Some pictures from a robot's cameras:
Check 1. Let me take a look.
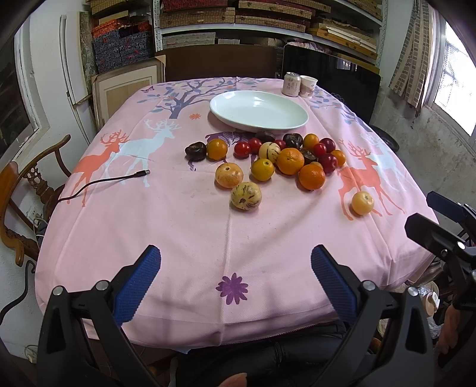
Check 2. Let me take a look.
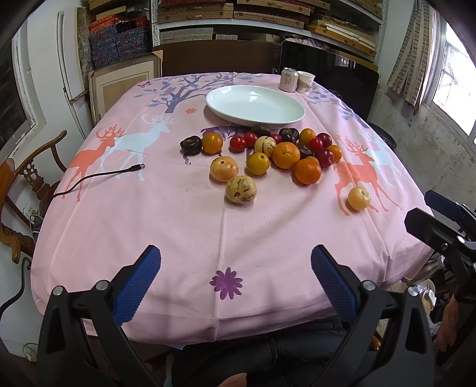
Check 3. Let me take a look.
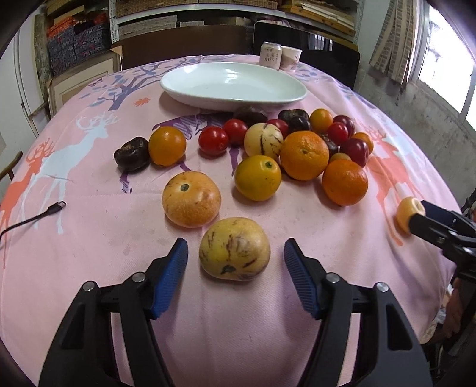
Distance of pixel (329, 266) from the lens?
4.7 inches

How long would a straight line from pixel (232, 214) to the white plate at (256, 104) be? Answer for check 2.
14.4 inches

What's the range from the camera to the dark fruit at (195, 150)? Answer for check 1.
12.6 inches

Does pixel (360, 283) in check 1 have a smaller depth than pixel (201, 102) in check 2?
yes

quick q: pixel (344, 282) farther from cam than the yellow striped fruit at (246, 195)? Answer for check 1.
no

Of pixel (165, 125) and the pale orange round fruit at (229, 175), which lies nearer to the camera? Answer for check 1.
the pale orange round fruit at (229, 175)

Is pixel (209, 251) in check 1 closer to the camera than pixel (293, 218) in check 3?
no

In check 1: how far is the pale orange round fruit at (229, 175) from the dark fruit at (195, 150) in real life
3.7 inches

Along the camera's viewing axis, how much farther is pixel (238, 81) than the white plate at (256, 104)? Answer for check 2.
5.7 inches

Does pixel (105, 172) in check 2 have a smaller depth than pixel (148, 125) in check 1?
yes

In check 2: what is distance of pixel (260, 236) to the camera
8.9 inches

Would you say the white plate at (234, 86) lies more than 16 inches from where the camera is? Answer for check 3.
no

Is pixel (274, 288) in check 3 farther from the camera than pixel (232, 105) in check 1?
no

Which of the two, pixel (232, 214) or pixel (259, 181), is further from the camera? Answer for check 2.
pixel (259, 181)

